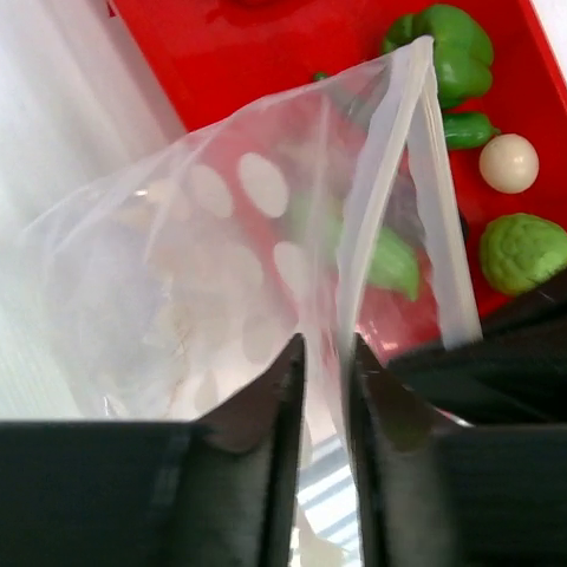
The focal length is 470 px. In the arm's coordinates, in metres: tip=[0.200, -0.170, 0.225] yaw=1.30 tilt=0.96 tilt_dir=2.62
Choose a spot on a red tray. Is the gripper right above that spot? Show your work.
Red tray: at (217, 53)
Spot straight below the gripper: (229, 318)
Gap right in the image: about -0.009 m
Gap up in the image: about 0.198 m
Image right, in the arm's axes = (cos(yaw), sin(yaw)) = (cos(1.30), sin(1.30)) = (0.267, 0.964)
Image up, in the arm's axes = (-sin(yaw), cos(yaw)) = (-0.964, 0.267)
Move = gap right * image right + gap up * image up = -0.009 * (0.267, 0.964) + 0.198 * (-0.964, 0.267) = (-0.193, 0.044) m
Target = tip + move = (0.200, -0.170) + (-0.193, 0.044) = (0.007, -0.126) m
Distance to move = sqrt((-0.193)^2 + 0.044^2) = 0.198 m
Lined up (within 0.02 m)? 0.198 >= 0.02, so no
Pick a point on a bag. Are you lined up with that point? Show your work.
Bag: at (155, 333)
Spot straight below the gripper: (229, 318)
Gap right in the image: about -0.050 m
Gap up in the image: about -0.010 m
Image right, in the arm's axes = (cos(yaw), sin(yaw)) = (cos(1.30), sin(1.30)) = (0.267, 0.964)
Image up, in the arm's axes = (-sin(yaw), cos(yaw)) = (-0.964, 0.267)
Move = gap right * image right + gap up * image up = -0.050 * (0.267, 0.964) + (-0.010) * (-0.964, 0.267) = (-0.004, -0.051) m
Target = tip + move = (0.200, -0.170) + (-0.004, -0.051) = (0.196, -0.221) m
Distance to move = sqrt((-0.004)^2 + (-0.051)^2) = 0.051 m
Lined up (within 0.02 m)? 0.051 >= 0.02, so no
